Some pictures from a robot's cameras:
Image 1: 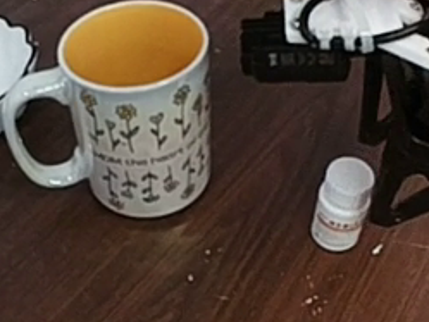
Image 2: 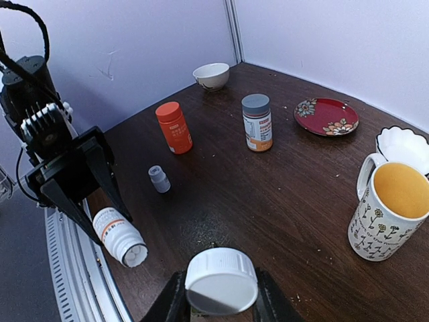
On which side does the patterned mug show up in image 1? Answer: Left.
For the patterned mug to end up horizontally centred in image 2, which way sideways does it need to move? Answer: Left.
